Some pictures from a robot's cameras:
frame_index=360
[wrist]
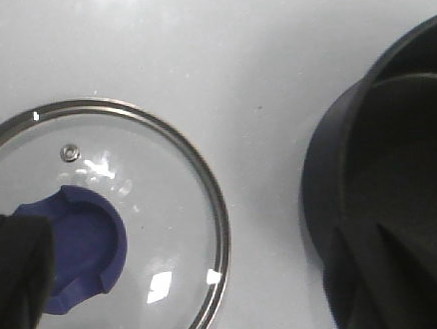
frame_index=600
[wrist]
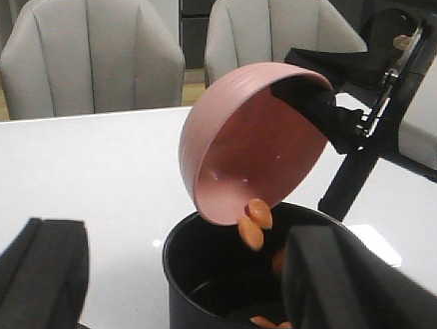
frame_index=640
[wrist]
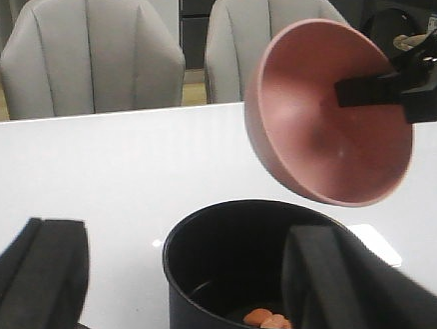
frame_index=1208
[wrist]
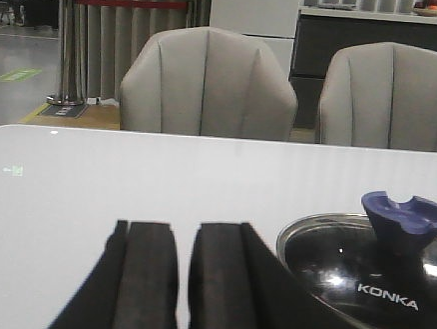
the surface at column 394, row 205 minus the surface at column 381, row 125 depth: -104.6 centimetres
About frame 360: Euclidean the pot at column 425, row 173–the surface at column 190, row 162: 14.6 centimetres
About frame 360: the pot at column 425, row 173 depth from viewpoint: 31.6 centimetres
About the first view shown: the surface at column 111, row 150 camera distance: 30.0 centimetres
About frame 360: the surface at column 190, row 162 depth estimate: 30.4 centimetres
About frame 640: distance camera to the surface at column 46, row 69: 128.1 centimetres
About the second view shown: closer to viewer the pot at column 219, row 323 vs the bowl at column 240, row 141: The pot
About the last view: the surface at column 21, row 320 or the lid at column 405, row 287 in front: The lid at column 405, row 287
